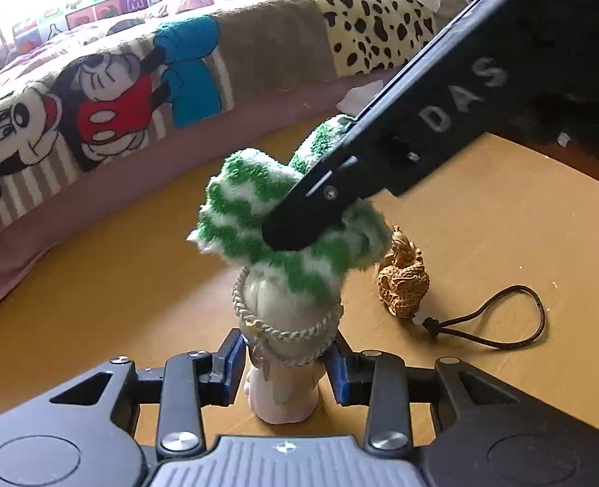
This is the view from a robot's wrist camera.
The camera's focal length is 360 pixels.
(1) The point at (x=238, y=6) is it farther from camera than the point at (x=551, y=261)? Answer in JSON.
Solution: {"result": true}
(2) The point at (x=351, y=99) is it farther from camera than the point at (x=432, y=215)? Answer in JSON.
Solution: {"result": true}
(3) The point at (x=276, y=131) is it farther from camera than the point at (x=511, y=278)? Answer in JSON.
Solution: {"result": true}
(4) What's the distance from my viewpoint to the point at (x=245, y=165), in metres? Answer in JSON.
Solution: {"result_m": 0.126}
